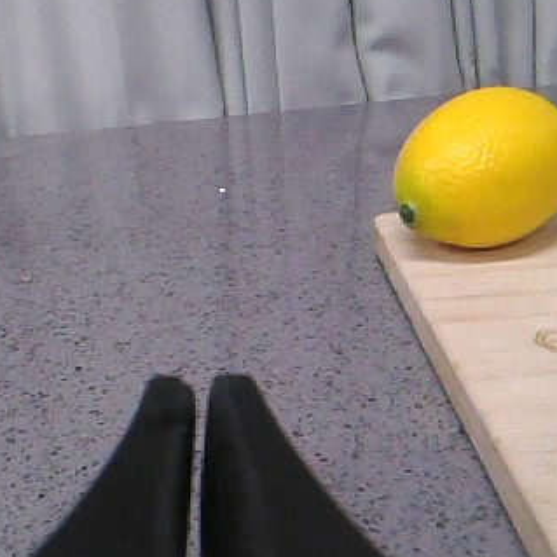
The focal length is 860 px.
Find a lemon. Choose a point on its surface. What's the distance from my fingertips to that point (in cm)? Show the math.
Where the fingertips would meet: pixel (198, 436), depth ≈ 11.6 cm
Lemon: pixel (489, 166), depth ≈ 35.0 cm
Forward = object depth - fingertip depth = 35.0 - 11.6 = 23.4 cm
Right of the fingertips ≈ 11.7 cm
Down from the fingertips ≈ -4.3 cm
Total distance = sqrt(forward^2 + right^2 + down^2) = sqrt(23.4^2 + 11.7^2 + (-4.3)^2) = 26.5 cm
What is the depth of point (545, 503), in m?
0.227
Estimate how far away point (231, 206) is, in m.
0.525
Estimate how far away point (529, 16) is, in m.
0.737
